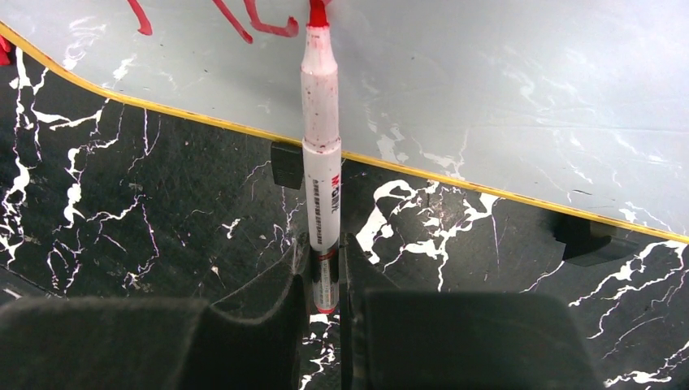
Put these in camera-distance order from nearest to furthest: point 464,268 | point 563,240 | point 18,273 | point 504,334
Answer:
point 504,334, point 563,240, point 464,268, point 18,273

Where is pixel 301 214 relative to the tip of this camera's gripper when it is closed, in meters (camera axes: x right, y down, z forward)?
(-0.017, -0.008, 0.053)

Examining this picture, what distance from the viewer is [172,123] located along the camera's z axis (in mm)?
190

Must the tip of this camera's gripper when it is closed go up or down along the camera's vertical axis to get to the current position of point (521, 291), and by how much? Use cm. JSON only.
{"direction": "down", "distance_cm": 3.6}

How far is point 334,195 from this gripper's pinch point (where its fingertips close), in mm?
53

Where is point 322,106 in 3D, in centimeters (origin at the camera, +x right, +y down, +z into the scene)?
(-0.5, -2.0, 7.8)

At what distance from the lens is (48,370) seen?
0.096 ft

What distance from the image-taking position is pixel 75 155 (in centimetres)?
20.5

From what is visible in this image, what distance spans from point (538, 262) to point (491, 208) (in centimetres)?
4.4

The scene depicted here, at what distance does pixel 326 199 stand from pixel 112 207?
181mm

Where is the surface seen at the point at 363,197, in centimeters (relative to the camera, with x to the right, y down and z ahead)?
(1.0, -0.1, 19.3)

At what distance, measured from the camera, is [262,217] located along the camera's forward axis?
0.206 metres

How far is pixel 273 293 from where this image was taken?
81 mm

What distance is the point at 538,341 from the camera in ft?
0.103

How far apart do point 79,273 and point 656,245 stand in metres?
0.353

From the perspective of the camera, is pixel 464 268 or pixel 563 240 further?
pixel 464 268

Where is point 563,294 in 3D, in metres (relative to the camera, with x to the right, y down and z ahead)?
(0.126, 0.055, 0.201)

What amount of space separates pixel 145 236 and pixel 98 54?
133 mm

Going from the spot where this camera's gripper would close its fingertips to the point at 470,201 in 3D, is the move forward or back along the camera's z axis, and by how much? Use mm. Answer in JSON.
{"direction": "forward", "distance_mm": 37}

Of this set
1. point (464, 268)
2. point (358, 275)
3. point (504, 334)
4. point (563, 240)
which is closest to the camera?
point (504, 334)

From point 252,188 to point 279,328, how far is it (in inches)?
6.43

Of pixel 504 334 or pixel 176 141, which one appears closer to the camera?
pixel 504 334

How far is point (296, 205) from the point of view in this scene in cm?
20.0

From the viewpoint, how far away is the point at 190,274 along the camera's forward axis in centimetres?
22.8

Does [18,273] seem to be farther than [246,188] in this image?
Yes

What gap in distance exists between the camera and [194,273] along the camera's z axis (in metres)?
0.228

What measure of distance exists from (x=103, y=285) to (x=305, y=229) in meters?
0.154
